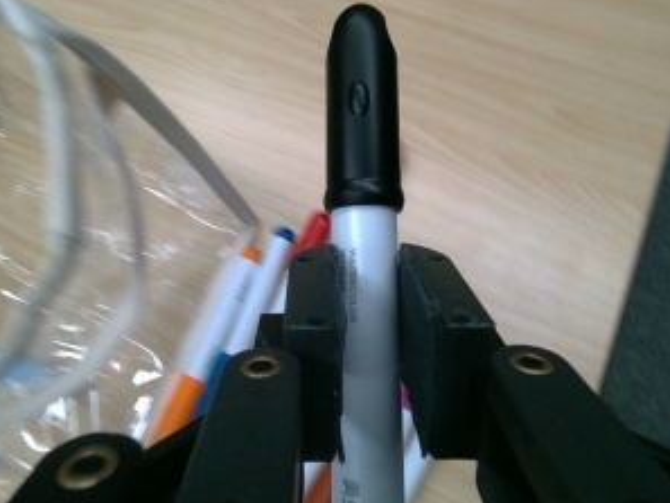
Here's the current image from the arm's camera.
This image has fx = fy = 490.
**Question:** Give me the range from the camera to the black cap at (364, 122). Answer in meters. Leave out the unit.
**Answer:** 0.116

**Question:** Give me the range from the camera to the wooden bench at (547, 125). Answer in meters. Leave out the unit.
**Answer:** 0.360

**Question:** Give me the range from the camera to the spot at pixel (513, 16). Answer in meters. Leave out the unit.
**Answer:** 0.399

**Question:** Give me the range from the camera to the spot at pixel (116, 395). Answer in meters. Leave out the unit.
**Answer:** 0.298

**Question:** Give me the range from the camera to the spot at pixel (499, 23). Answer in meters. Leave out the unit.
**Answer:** 0.397

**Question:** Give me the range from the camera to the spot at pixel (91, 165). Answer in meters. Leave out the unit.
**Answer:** 0.360

